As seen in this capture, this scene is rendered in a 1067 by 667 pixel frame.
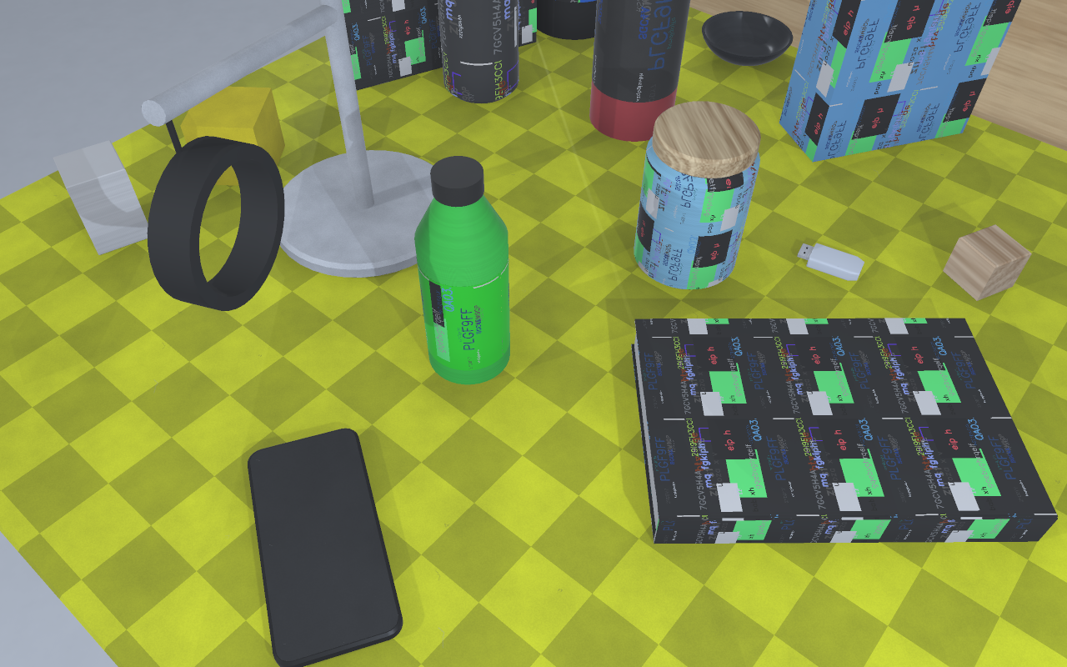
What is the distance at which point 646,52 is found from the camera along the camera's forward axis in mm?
710

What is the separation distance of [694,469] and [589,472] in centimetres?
6.7

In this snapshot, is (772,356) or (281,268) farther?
(281,268)

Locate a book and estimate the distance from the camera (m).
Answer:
(829, 433), 0.529 m

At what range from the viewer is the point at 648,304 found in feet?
2.097

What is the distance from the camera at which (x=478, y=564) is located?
499mm

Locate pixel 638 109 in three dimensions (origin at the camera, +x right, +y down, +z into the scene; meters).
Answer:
(0.090, -0.193, 0.750)

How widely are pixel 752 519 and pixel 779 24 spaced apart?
576 mm

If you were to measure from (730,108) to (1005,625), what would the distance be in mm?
360

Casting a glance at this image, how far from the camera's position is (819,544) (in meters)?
0.509

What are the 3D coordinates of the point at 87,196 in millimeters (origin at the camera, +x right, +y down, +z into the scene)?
(-324, -100, 633)

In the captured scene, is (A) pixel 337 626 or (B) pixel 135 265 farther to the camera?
(B) pixel 135 265

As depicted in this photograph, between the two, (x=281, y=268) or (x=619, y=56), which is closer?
(x=281, y=268)

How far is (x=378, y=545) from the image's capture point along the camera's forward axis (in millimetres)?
497

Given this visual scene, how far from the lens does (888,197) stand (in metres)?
0.725

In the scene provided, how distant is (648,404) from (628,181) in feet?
0.852

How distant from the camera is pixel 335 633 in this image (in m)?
0.463

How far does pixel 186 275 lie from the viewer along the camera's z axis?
44.2cm
